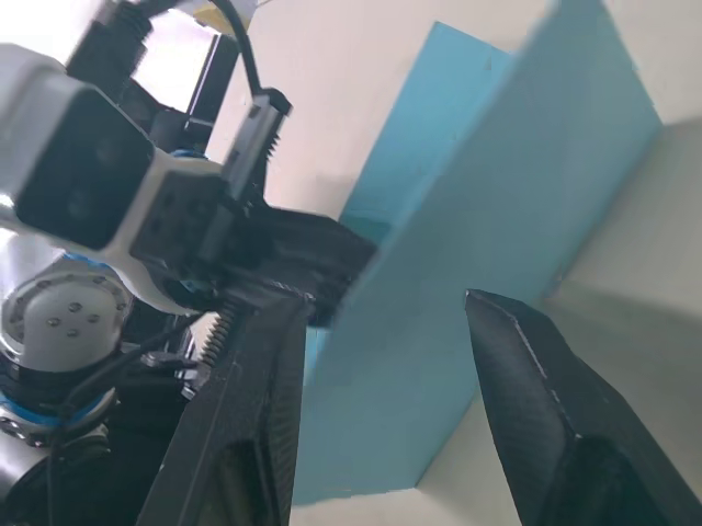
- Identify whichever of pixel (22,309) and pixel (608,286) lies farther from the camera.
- pixel (22,309)
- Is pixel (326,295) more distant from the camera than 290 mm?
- no
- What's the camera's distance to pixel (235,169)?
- ~147 mm
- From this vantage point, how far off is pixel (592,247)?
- ~142 mm
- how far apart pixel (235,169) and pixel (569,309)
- ~123 mm
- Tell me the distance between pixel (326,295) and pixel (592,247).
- ~91 mm
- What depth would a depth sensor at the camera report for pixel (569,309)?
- ~143 mm
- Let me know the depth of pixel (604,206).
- ~140 mm
